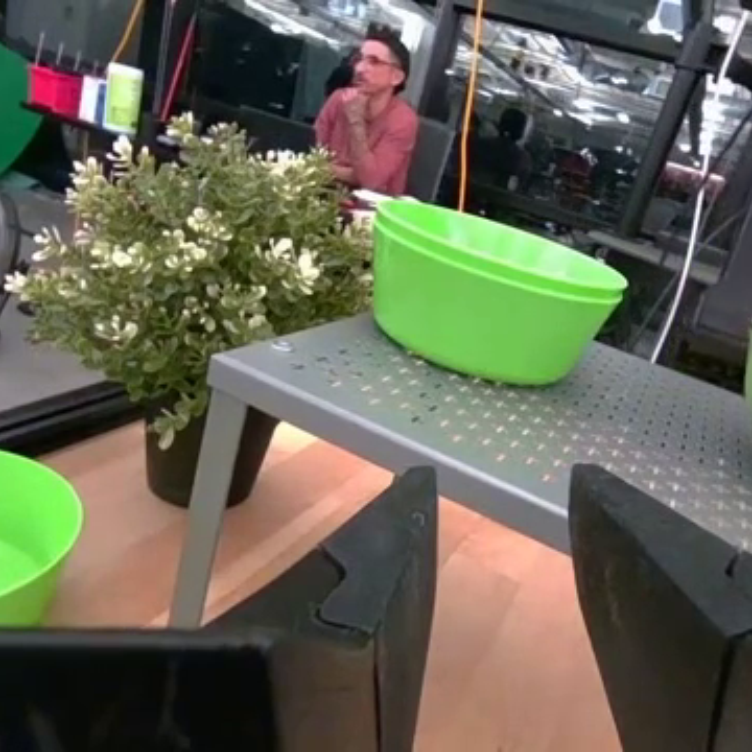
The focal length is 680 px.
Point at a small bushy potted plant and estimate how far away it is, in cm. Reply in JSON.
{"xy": [212, 260], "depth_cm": 31.4}
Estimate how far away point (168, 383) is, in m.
0.329
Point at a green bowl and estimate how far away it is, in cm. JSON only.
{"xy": [500, 331], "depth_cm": 26.7}
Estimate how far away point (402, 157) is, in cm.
218.2
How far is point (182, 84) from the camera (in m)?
3.524
